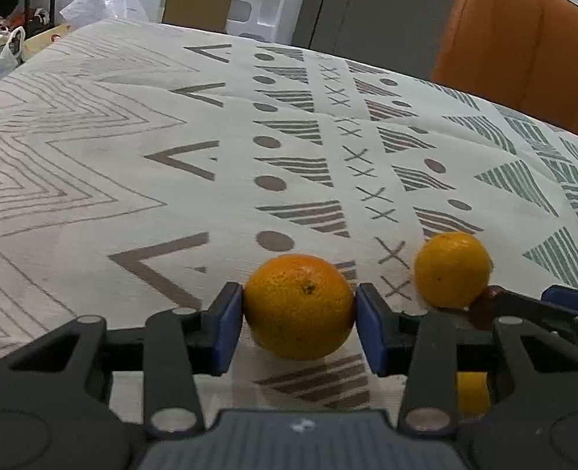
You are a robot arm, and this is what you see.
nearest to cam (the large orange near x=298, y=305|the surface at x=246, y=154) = The large orange near x=298, y=305.
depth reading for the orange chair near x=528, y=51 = 25.3 inches.
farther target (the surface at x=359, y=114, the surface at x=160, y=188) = The surface at x=359, y=114.
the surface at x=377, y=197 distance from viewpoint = 10.1 inches.
